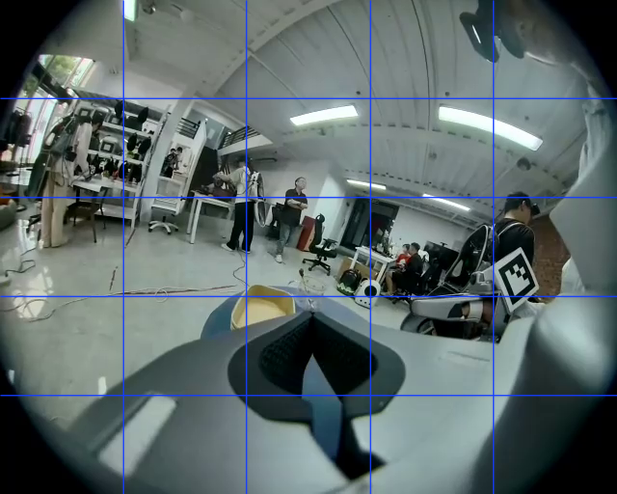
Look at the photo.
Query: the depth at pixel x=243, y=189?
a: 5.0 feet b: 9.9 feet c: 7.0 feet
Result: c
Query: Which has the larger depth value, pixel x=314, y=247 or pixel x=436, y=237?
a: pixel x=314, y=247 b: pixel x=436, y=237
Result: b
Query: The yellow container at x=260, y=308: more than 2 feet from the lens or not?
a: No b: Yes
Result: a
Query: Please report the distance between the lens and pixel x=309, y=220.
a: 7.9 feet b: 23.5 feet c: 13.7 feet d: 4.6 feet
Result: c
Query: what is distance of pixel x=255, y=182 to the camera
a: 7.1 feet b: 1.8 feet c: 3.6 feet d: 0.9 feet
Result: a
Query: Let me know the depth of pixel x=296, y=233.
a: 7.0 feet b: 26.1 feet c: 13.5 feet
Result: c
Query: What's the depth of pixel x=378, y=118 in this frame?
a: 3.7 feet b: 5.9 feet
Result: b
